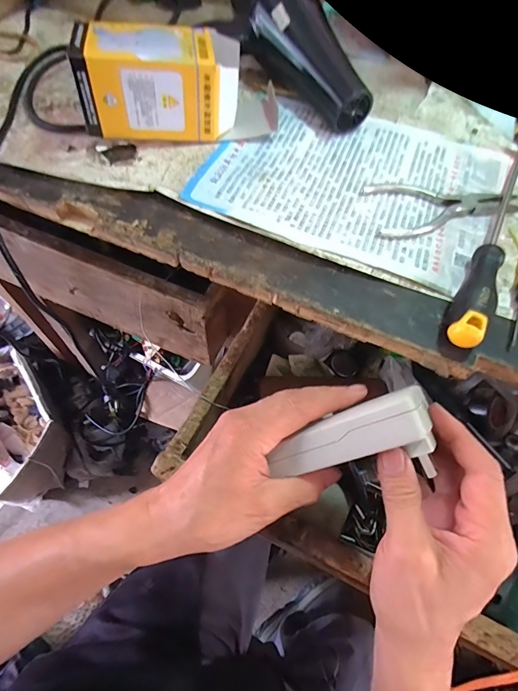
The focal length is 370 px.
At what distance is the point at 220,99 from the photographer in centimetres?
34.3

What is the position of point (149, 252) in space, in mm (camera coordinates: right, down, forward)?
(-92, -79, 313)

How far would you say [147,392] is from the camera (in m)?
0.919

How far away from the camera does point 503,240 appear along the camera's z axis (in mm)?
336

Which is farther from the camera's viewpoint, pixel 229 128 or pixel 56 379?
pixel 56 379

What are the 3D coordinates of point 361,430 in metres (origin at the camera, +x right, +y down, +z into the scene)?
(0.065, 0.054, 0.233)

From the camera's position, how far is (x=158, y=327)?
0.435 m

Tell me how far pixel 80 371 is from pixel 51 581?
2.840 ft

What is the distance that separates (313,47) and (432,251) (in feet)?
0.789

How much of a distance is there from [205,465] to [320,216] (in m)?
0.233

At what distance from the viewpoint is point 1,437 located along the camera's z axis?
86.7 centimetres

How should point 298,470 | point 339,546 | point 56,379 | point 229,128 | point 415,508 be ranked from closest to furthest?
point 415,508, point 298,470, point 339,546, point 229,128, point 56,379

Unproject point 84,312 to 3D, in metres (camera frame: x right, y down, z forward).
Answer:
(-0.232, -0.044, 0.493)

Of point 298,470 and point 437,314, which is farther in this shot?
point 437,314

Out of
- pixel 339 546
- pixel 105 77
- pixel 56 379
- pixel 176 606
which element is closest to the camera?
pixel 339 546

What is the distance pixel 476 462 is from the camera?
0.227 metres

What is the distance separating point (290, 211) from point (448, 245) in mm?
143

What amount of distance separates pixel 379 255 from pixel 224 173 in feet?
0.522

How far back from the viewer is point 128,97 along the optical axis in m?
0.325

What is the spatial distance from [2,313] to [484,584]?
3.878ft

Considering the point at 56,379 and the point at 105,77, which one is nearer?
the point at 105,77

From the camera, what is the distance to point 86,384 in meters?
1.044

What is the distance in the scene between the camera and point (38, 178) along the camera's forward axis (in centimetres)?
33.1
